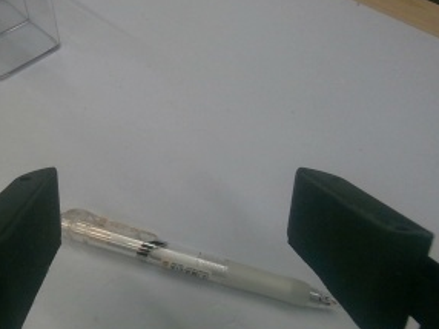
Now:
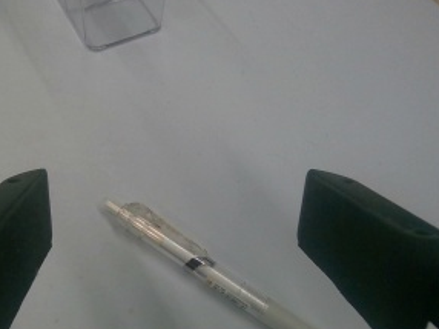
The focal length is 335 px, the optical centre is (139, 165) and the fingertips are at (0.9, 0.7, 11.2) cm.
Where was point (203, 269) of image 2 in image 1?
[156, 252]
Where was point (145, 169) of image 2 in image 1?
[75, 176]
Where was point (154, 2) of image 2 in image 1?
[48, 23]
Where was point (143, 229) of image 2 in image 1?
[86, 232]
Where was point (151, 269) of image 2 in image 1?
[105, 270]
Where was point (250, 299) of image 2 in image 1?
[209, 265]
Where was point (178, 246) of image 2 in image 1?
[126, 238]
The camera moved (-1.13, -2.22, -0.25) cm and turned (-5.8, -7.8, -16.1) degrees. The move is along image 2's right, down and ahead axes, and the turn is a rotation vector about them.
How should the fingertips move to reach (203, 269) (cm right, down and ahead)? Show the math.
Match in image 1: (156, 252)
Lens distortion: small
Without the rotation = (156, 252) rotated by (5.8, 7.8, 16.1) degrees = (181, 225)
Shift in y = 225 − 269 = -44 px
Pixels from centre = 225 − 165 = 60 px
Depth = (focal length × move down − pixels from centre × move ahead) ÷ shift = (335 × (-2.22) − 60 × (-0.25)) ÷ (-44) = (-743.7 − (-15)) ÷ (-44) = -728.7 ÷ (-44) = 16.6 cm
Right of the camera = (x − centre x) × depth ÷ focal length = (203 − 139) × 16.6 ÷ 335 = 3.2 cm
Down from the camera = (y − centre y) × depth ÷ focal length = (269 − 165) × 16.6 ÷ 335 = 5.2 cm
From the fingertips = (right, down, depth) − fingertips = (3.2, 5.2, 16.6) − (0.9, 0.7, 11.2) = (2.3, 4.5, 5.4) cm
Is that point where the fingertips would close? no
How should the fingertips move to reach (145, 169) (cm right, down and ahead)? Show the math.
Match in image 1: (75, 176)
Lens distortion: small
Without the rotation = (75, 176) rotated by (5.8, 7.8, 16.1) degrees = (125, 131)
Shift in y = 131 − 169 = -38 px
Pixels from centre = 131 − 165 = -34 px
Depth = (focal length × move down − pixels from centre × move ahead) ÷ shift = (335 × (-2.22) − (-34) × (-0.25)) ÷ (-38) = (-743.7 − 8.5) ÷ (-38) = -752.2 ÷ (-38) = 19.8 cm
Right of the camera = (x − centre x) × depth ÷ focal length = (145 − 139) × 19.8 ÷ 335 = 0.4 cm
Down from the camera = (y − centre y) × depth ÷ focal length = (169 − 165) × 19.8 ÷ 335 = 0.2 cm
From the fingertips = (right, down, depth) − fingertips = (0.4, 0.2, 19.8) − (0.9, 0.7, 11.2) = (-0.5, -0.5, 8.6) cm
Is that point where the fingertips would close? no
